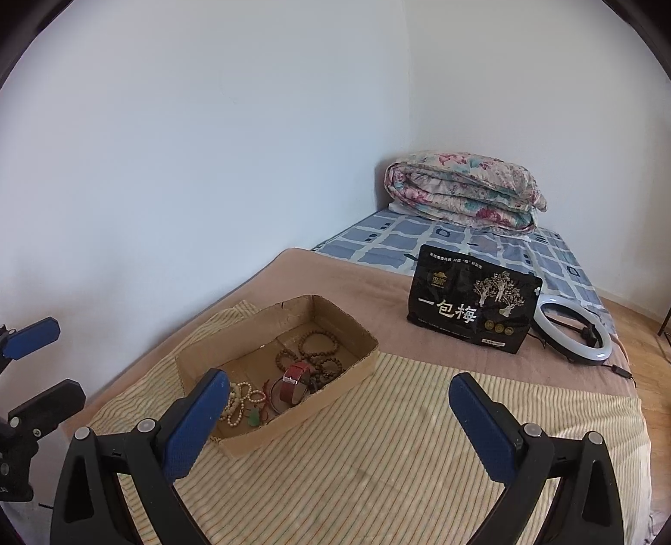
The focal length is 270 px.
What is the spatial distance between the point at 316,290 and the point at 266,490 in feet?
1.41

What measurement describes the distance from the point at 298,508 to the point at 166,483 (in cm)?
26.1

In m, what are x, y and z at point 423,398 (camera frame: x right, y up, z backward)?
(0.127, -0.179, -0.334)

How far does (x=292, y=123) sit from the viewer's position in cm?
63.6

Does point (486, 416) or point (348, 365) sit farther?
point (348, 365)

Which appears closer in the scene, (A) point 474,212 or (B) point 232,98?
(B) point 232,98

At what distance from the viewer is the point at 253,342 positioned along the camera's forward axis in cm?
41.5

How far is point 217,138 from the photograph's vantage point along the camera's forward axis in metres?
0.46

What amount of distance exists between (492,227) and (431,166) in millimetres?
380

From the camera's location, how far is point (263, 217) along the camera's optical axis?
64.9cm

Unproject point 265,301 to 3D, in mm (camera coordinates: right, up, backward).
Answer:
(-150, -61, -554)

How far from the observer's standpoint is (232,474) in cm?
23.4

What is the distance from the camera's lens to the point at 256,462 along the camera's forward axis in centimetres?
25.3

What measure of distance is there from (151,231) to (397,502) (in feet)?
1.83

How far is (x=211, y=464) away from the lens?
241 millimetres

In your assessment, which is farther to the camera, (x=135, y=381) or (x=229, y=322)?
(x=229, y=322)

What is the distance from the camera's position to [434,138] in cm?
138.4
